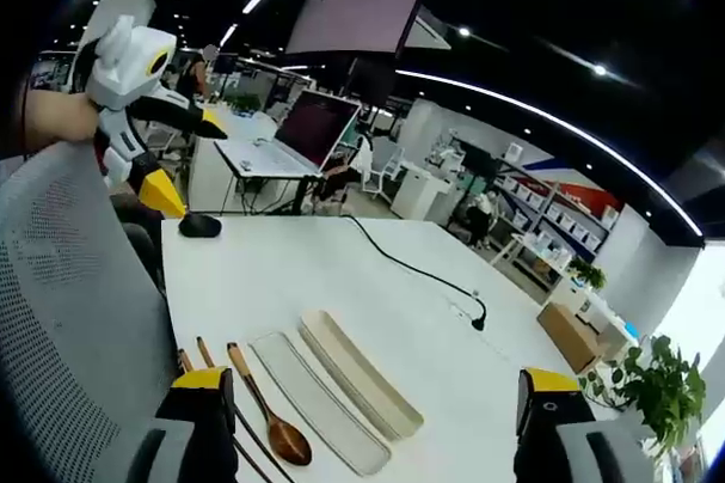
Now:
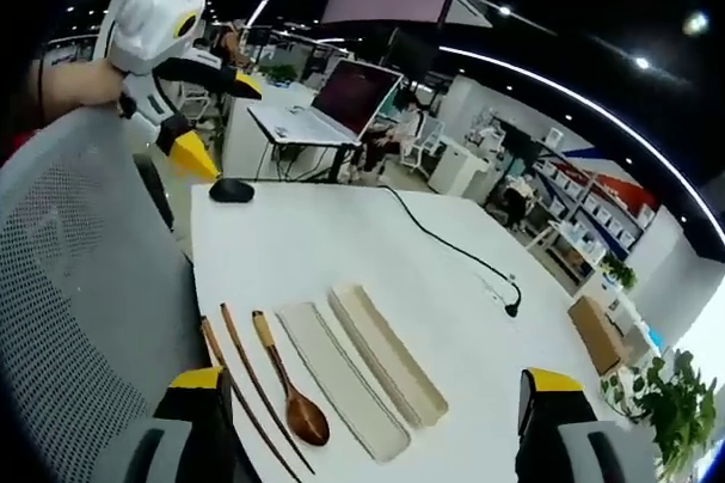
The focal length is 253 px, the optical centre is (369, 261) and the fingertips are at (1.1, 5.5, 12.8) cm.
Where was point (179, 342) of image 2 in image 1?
[157, 377]
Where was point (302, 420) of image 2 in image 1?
[284, 443]
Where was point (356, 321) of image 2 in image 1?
[326, 346]
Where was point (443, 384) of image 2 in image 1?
[416, 400]
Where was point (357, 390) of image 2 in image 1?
[333, 411]
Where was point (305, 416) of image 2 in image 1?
[286, 439]
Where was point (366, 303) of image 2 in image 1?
[333, 328]
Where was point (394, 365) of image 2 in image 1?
[366, 385]
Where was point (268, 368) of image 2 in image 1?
[246, 396]
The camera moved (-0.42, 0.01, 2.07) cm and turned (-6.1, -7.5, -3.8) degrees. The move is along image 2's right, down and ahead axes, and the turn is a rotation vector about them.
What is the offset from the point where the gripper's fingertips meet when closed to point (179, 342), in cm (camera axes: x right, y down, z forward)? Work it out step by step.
In image 1: (157, 377)
Lens distortion: too large to triangulate
Depth by eye ≈ 21.3 cm
Right of the camera ≈ -21.2 cm
Down from the camera ≈ 9.1 cm
From the fingertips = (right, down, depth) - fingertips = (-21.2, 9.1, 21.3) - (1.1, 5.5, 12.8) = (-22.3, 3.6, 8.5) cm
Between the fingers? no
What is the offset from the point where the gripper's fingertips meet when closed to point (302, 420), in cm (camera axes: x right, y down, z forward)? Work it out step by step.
In image 1: (284, 443)
Lens distortion: too large to triangulate
Depth by eye ≈ 21.5 cm
Right of the camera ≈ -6.8 cm
Down from the camera ≈ 16.3 cm
From the fingertips = (right, down, depth) - fingertips = (-6.8, 16.3, 21.5) - (1.1, 5.5, 12.8) = (-7.9, 10.8, 8.7) cm
Between the fingers? no
